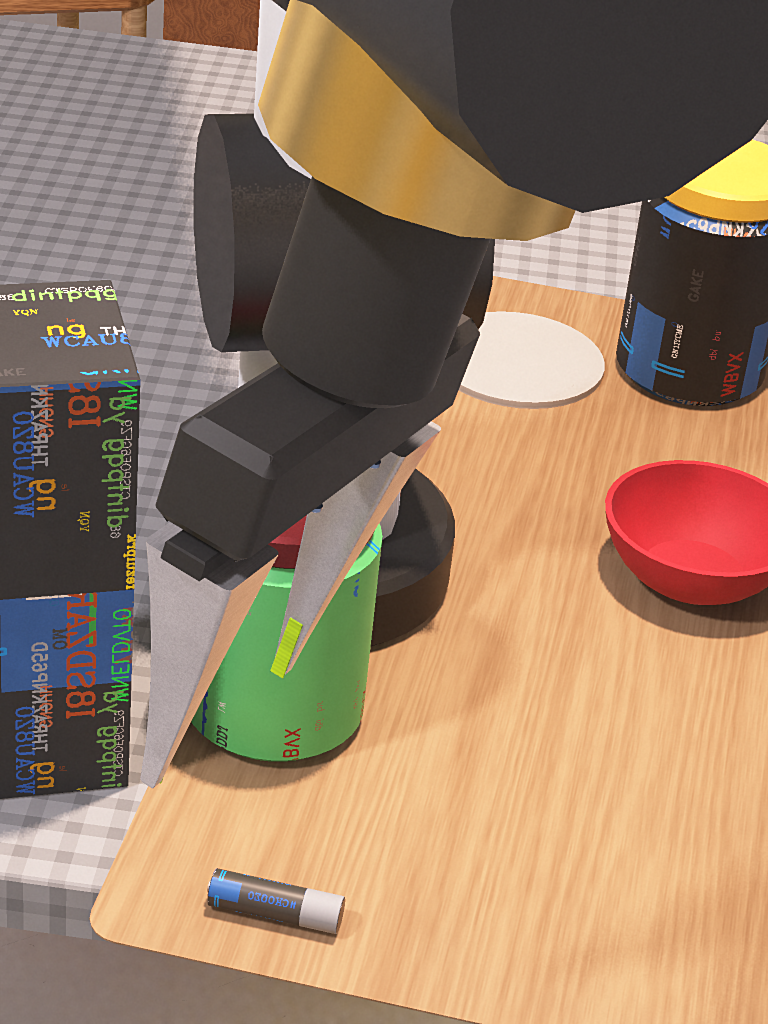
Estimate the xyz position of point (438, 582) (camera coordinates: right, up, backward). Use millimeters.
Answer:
(24, -31, -982)

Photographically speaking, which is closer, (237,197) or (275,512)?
(275,512)

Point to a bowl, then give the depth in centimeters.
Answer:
[692, 530], 105.6 centimeters

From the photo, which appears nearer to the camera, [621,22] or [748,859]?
[621,22]

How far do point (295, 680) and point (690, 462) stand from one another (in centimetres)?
27.0

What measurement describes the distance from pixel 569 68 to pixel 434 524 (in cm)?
52.7

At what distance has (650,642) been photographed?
3.259ft

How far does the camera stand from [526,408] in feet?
3.76

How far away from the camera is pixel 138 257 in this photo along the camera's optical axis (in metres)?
1.24

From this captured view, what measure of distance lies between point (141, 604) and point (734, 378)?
0.35 meters

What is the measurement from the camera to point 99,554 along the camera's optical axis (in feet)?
2.68

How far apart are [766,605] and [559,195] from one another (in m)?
0.56

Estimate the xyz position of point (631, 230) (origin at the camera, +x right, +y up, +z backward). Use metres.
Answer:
(0.148, 0.168, -1.324)

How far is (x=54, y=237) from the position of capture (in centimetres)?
125.4

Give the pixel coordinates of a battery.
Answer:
(276, 900)

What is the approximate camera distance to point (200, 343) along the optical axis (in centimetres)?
117.3

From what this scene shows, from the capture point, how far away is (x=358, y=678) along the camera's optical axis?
89.8cm

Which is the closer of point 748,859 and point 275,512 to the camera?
point 275,512

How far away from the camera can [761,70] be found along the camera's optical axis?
0.51 m
